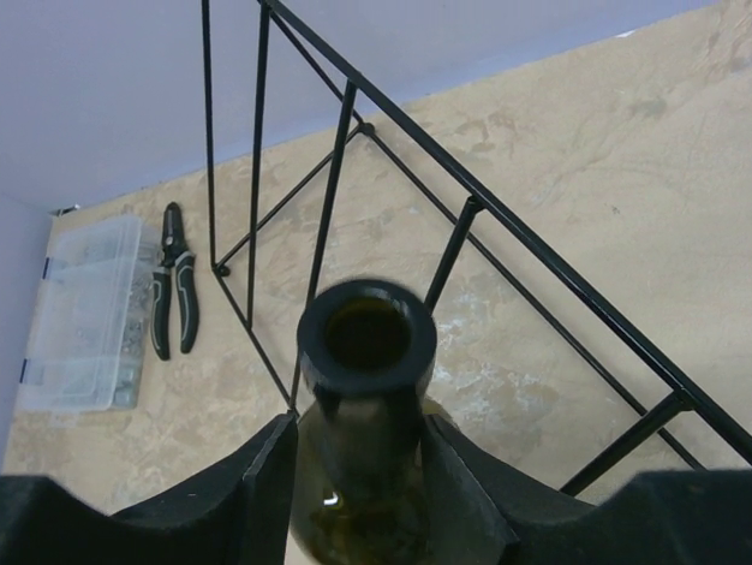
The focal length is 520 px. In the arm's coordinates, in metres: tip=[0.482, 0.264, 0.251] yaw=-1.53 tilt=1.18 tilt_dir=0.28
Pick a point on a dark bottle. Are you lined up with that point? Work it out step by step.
Dark bottle: at (365, 331)
Where the gripper would land, going straight down: (536, 467)
Offset right in the picture ≈ 0.023 m (measured in the arm's xy plane; from this camera angle, the point appears left of the landing spot)
Offset up in the picture ≈ 0.013 m
Picture right, in the arm's axes = (cos(yaw), sin(yaw)) = (cos(-1.53), sin(-1.53)) = (0.041, -0.999)
Picture up, in the arm's axes = (-sin(yaw), cos(yaw)) = (0.999, 0.041)
Move = offset right * picture right + offset up * picture up = 0.023 * (0.041, -0.999) + 0.013 * (0.999, 0.041) = (0.014, -0.022) m
Target = tip + move = (0.482, 0.264) + (0.014, -0.022) = (0.496, 0.242) m
Distance to move = sqrt(0.014^2 + (-0.022)^2) = 0.026 m
Lined up (within 0.02 m)? 0.026 >= 0.02, so no
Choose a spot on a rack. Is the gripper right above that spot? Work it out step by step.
Rack: at (687, 397)
Where the gripper would land, going straight down: (536, 467)
Offset right in the picture ≈ 0.082 m
Offset up in the picture ≈ 0.003 m
Picture right, in the arm's axes = (cos(yaw), sin(yaw)) = (cos(-1.53), sin(-1.53)) = (0.041, -0.999)
Picture up, in the arm's axes = (-sin(yaw), cos(yaw)) = (0.999, 0.041)
Move = offset right * picture right + offset up * picture up = 0.082 * (0.041, -0.999) + 0.003 * (0.999, 0.041) = (0.006, -0.082) m
Target = tip + move = (0.482, 0.264) + (0.006, -0.082) = (0.488, 0.182) m
Distance to move = sqrt(0.006^2 + (-0.082)^2) = 0.082 m
Lined up (within 0.02 m)? 0.082 >= 0.02, so no
